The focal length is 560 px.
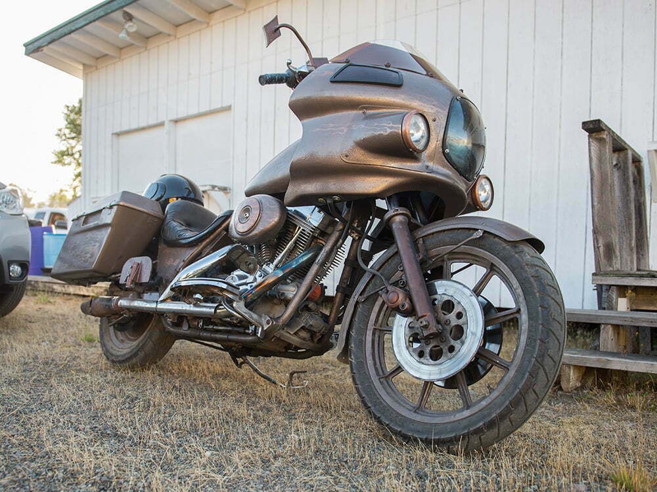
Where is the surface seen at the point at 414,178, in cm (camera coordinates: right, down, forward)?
(33, -26, 218)

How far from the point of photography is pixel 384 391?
7.17 ft

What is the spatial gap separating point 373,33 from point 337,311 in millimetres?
4541

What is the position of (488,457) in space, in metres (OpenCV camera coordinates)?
(0.57, 0.76, 2.01)

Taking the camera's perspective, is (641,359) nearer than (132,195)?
Yes

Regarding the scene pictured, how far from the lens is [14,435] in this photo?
2.20m

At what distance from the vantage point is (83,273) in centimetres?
353

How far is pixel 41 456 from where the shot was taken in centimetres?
198

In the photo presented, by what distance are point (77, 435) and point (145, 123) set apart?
25.1 feet

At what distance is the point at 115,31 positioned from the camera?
8.90m

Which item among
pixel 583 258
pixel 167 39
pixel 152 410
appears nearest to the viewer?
pixel 152 410

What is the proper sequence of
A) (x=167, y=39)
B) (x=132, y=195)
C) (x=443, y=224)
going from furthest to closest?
(x=167, y=39) > (x=132, y=195) > (x=443, y=224)

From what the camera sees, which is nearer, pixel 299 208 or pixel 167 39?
pixel 299 208

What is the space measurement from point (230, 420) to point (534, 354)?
1.35 m

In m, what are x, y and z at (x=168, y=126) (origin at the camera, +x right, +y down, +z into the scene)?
(-2.46, -1.85, 8.60)

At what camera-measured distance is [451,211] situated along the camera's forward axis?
2420mm

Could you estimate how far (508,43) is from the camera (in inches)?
205

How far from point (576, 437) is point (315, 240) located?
140 cm

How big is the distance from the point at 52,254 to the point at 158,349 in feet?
19.5

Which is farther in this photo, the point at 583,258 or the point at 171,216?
the point at 583,258

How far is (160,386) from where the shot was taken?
3.12m

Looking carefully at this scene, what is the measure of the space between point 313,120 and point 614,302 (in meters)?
2.36

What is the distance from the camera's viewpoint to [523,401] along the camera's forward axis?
1845 millimetres
